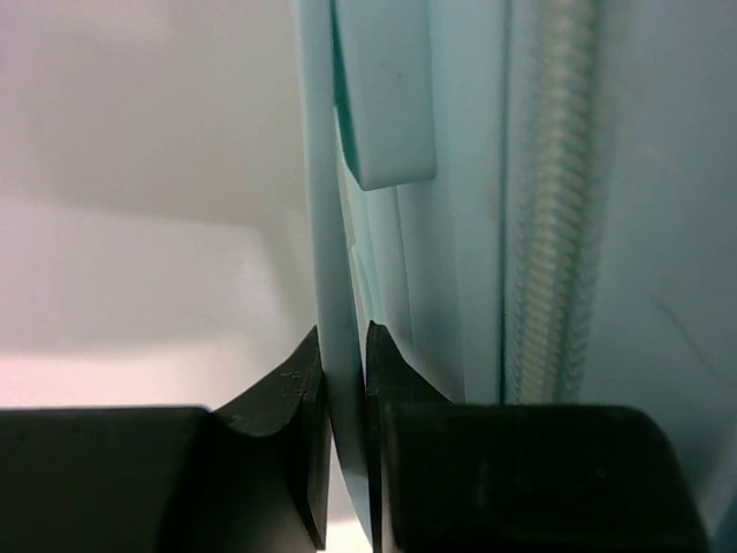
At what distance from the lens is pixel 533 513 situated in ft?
0.096

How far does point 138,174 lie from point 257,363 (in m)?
0.086

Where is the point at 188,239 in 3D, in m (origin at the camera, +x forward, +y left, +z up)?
(0.149, 0.061, 0.013)

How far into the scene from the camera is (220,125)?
13.6 centimetres

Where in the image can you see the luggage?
(334, 232)

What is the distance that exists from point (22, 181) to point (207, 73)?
6.0 centimetres

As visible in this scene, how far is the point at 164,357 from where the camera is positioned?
0.168 m

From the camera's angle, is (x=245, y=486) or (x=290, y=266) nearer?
(x=245, y=486)

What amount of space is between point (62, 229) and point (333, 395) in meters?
0.097

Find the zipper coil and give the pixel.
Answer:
(553,207)

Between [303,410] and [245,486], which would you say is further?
[303,410]

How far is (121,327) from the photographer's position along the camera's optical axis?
156 mm

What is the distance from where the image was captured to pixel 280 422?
0.228ft

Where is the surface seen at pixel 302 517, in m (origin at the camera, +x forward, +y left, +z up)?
(0.076, 0.012, -0.041)

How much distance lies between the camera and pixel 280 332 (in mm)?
181

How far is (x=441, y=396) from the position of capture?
0.084m

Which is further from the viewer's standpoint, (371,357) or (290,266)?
(290,266)

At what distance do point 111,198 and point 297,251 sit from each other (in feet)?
0.202

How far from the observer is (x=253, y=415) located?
7.4 cm
